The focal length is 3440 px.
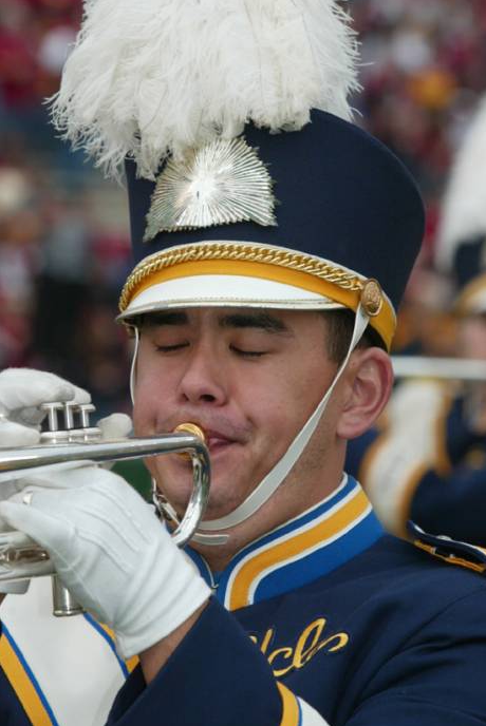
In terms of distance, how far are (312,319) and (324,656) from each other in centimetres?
51

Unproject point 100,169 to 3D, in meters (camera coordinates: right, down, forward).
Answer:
(-0.21, -0.29, 5.13)

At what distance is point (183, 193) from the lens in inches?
184

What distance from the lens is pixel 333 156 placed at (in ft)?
15.2

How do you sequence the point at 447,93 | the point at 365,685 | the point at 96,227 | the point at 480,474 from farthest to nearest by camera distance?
the point at 447,93, the point at 96,227, the point at 480,474, the point at 365,685

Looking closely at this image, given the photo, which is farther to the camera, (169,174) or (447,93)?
(447,93)

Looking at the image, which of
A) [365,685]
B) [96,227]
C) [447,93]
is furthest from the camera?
[447,93]

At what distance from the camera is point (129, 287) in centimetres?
485

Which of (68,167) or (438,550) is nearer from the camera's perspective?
(438,550)

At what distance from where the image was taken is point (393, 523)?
10701mm

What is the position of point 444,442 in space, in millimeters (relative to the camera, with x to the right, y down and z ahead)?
(662, 262, 11321)

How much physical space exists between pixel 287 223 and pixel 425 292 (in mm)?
14703

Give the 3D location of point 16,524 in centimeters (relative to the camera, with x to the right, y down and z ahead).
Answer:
(-25, 18, 373)

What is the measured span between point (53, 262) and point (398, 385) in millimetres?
8876

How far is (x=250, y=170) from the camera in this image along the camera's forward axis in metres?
4.59

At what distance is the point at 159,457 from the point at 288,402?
19cm

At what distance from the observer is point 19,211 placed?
23.3m

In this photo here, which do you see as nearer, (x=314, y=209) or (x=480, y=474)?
(x=314, y=209)

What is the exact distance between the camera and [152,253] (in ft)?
15.5

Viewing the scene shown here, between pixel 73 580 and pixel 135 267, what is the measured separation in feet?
3.81

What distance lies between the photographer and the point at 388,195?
475 centimetres

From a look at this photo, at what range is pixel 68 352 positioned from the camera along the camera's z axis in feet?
64.3

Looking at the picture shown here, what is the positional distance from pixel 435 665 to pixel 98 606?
22.5 inches
